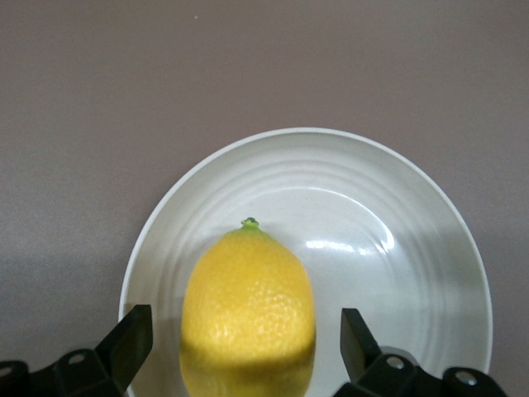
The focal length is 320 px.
I want to know how far the lemon at (249, 335) is from the camera. Give it in inches.
4.7
